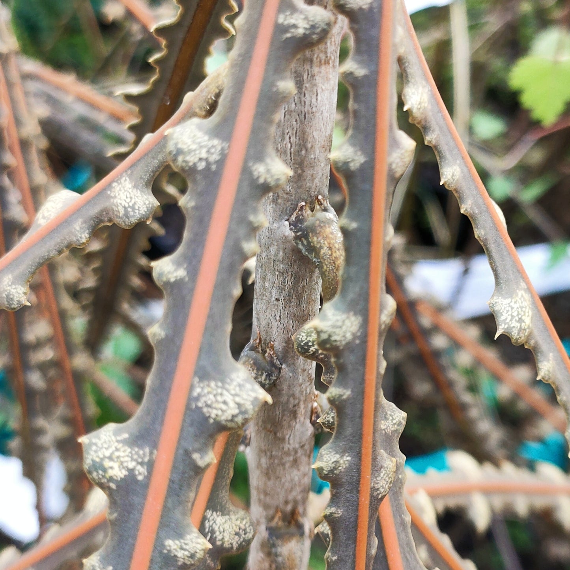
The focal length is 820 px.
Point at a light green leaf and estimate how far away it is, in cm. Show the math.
Position in the image: (487, 125)
Opposite edges: (471, 120), (505, 130)
Span in pixels = √((505 - 471)² + (130 - 120)²) = 35 px
Physical span ≈ 2.3 cm
Depth = focal length · physical span / span in pixels = 820 · 2.3 / 35 = 53.9 cm
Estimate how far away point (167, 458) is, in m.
0.227
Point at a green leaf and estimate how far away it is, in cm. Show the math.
Position in the image: (124, 345)
Opposite edges: (106, 342), (142, 349)
Span in pixels = √((142 - 106)² + (349 - 342)²) = 37 px
Physical span ≈ 2.2 cm
Depth = focal length · physical span / span in pixels = 820 · 2.2 / 37 = 48.8 cm
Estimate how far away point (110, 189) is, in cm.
24.5
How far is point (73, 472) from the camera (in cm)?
36.0
